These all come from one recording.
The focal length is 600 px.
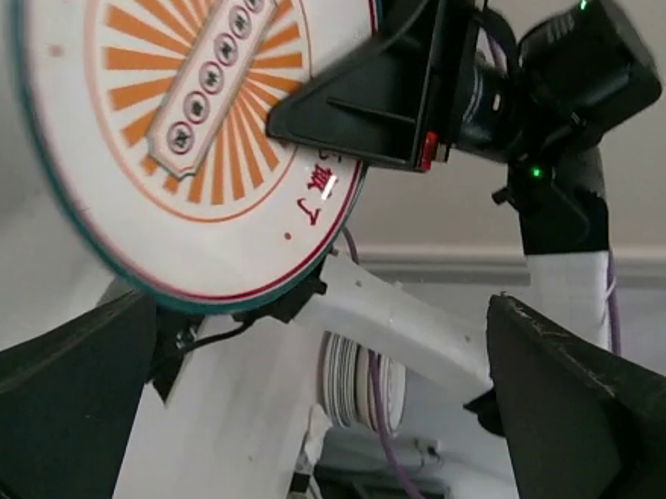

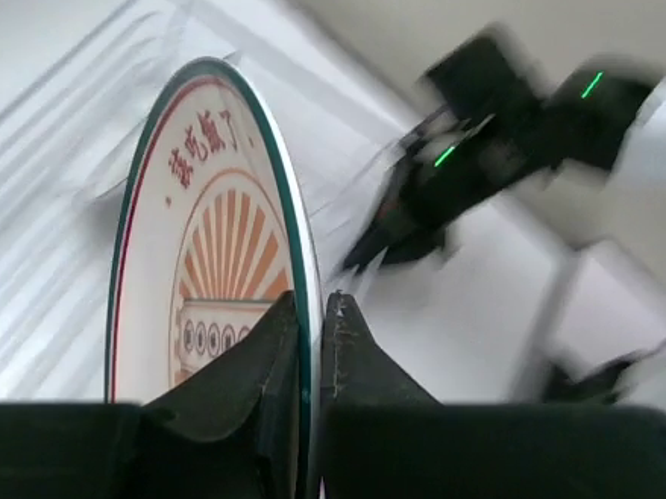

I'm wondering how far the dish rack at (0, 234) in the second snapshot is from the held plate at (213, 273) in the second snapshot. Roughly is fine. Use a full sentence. Between the held plate at (213, 273) in the second snapshot and the dish rack at (0, 234) in the second snapshot, the distance is 0.40 m.
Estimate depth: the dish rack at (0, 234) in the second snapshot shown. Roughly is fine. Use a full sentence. The depth at the dish rack at (0, 234) in the second snapshot shown is 0.51 m.
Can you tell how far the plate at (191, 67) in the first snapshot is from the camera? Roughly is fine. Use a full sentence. The plate at (191, 67) in the first snapshot appears at a camera distance of 0.22 m.
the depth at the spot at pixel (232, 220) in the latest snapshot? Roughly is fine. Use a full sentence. The spot at pixel (232, 220) in the latest snapshot appears at a camera distance of 0.19 m.
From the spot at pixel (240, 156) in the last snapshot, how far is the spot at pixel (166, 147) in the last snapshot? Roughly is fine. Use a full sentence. The vector from the spot at pixel (240, 156) in the last snapshot to the spot at pixel (166, 147) in the last snapshot has a length of 0.05 m.
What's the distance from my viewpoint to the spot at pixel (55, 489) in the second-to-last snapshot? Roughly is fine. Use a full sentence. Seen from the camera, the spot at pixel (55, 489) in the second-to-last snapshot lies at a depth of 0.10 m.
